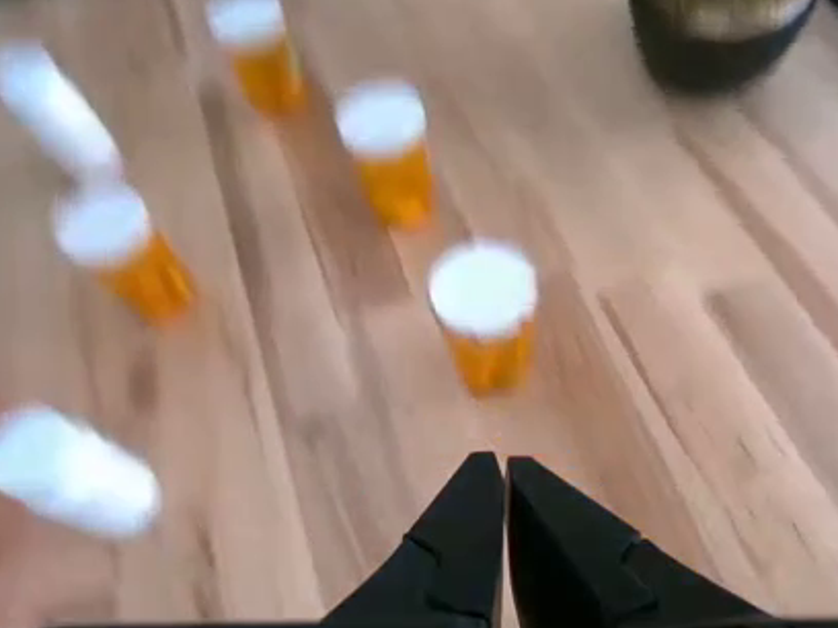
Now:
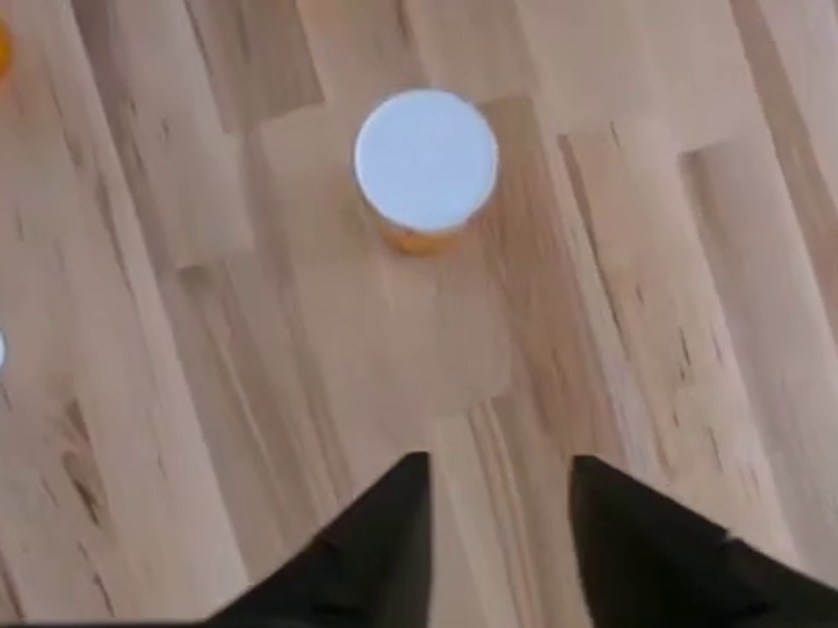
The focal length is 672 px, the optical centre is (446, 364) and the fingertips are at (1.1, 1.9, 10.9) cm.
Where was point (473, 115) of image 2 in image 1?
[514, 258]
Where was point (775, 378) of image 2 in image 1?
out of view
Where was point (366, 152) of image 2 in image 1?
[440, 289]
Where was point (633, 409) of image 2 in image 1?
[707, 505]
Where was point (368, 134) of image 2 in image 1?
[439, 281]
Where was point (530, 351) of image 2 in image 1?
[600, 462]
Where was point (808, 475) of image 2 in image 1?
out of view
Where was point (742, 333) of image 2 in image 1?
[796, 428]
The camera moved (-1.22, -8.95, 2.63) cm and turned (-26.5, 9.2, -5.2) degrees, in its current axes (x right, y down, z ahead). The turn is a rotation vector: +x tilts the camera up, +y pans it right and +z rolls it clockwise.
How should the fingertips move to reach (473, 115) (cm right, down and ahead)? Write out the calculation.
Match in image 1: (514, 258)
Lens distortion: small
With the camera's turn undone = (514, 258) rotated by (26.5, -9.2, 5.2) degrees = (434, -110)
Parallax in y = -110 - 115 = -225 px
Pixels from centre = -110 - 364 = -474 px
Depth = (focal length * move down - pixels from centre * move ahead) / parallax = (672 * (-8.95) - (-474) * 2.63) / (-225) = (-6014.4 - (-1246.62)) / (-225) = -4767.78 / (-225) = 21.2 cm
Right of the camera = (x - centre x) * depth / focal length = (473 - 446) * 21.2 / 672 = 0.9 cm
Down from the camera = (y - centre y) * depth / focal length = (115 - 364) * 21.2 / 672 = -7.9 cm
Offset = (right, down, depth) - fingertips = (0.9, -7.9, 21.2) - (1.1, 1.9, 10.9) = (-0.2, -9.8, 10.3) cm
Would the fingertips close on that exact spot? no
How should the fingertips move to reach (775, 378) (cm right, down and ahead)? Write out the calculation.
Match in image 1: out of view, so can't triangulate
Depth by eye ≈ 28.4 cm
Right of the camera = (x - centre x) * depth / focal length = (775 - 446) * 28.4 / 672 = 13.9 cm
Down from the camera = (y - centre y) * depth / focal length = (378 - 364) * 28.4 / 672 = 0.6 cm
Offset = (right, down, depth) - fingertips = (13.9, 0.6, 28.4) - (1.1, 1.9, 10.9) = (12.8, -1.3, 17.5) cm
Would the fingertips close on that exact spot? no
